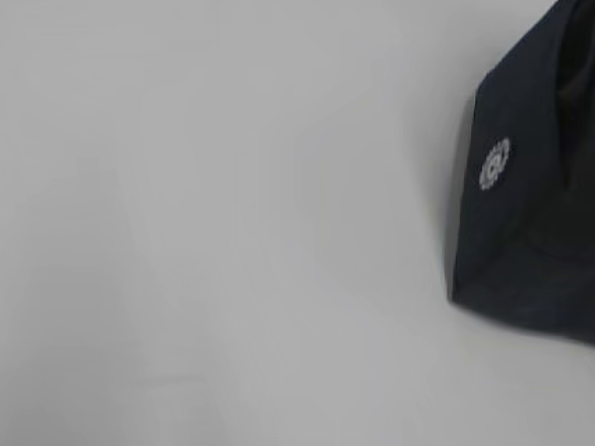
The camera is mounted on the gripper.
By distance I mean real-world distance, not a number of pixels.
Any idea how far the spot at (x=371, y=243) is from the spot at (x=190, y=127)?
177 mm
Kindly provide the distance between the spot at (x=255, y=56) and the spot at (x=427, y=353).
304 mm
Give the depth of the spot at (x=7, y=389) relative to the camera.
411 mm
For the log: distance between the spot at (x=280, y=307) and the spot at (x=7, y=389)?
171 mm
